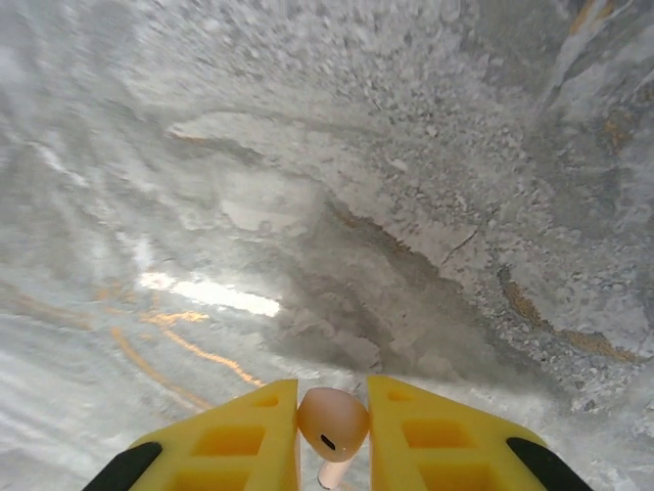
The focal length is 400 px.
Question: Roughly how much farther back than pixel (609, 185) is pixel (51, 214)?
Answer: 0.9 inches.

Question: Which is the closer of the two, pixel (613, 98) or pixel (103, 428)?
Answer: Pixel (613, 98).

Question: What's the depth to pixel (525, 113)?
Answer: 3.1 inches.

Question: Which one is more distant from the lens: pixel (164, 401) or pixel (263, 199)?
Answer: Pixel (164, 401).

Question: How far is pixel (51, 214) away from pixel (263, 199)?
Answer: 2.3 inches.

